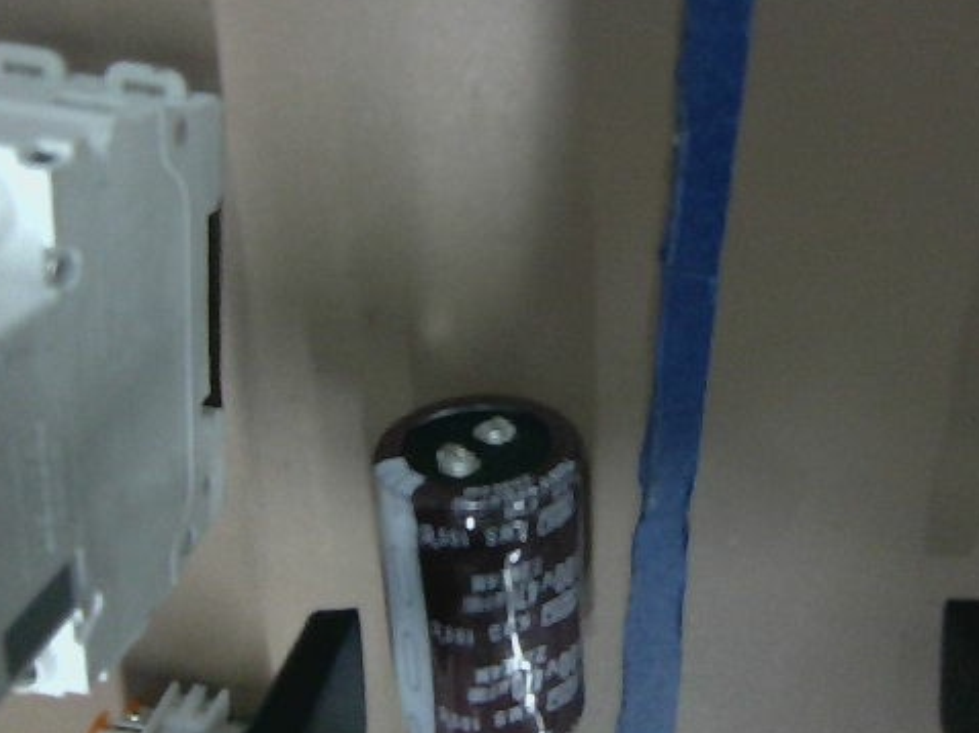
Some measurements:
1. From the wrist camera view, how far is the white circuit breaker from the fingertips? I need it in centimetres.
10.1 centimetres in a straight line.
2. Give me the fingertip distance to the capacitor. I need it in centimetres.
About 3.9 centimetres.
